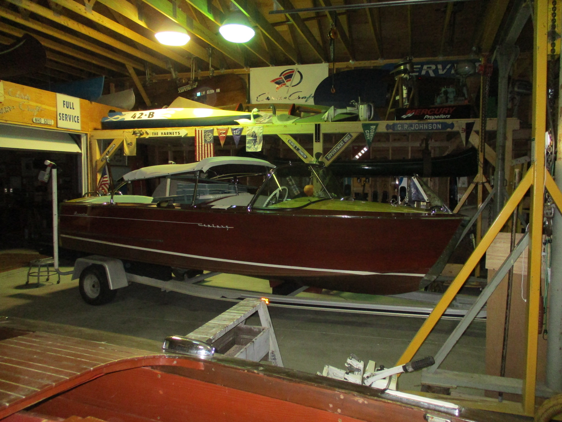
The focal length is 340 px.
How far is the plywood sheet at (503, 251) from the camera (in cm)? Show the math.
Edges: (485, 254), (527, 254)
Actual span ≈ 29.4 cm
Span in pixels = 527 - 485 = 42 px
Depth = focal length · actual span / span in pixels = 340 · 29.4 / 42 = 238.0 cm
